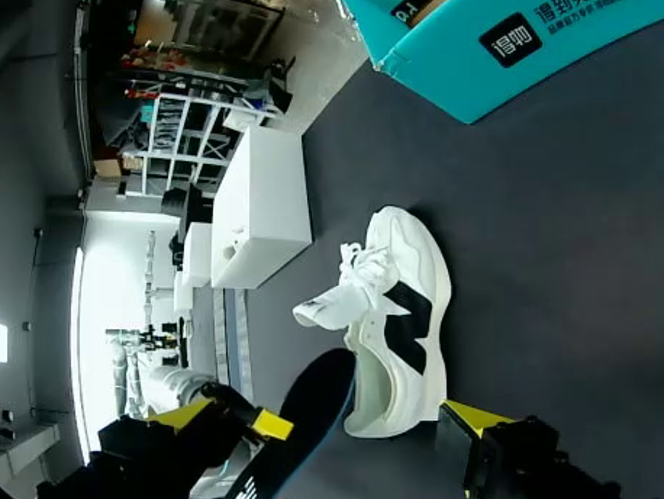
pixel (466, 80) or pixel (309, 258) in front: Pixel (466, 80).
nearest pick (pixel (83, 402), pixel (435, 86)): Pixel (435, 86).
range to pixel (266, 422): 27.8 cm.
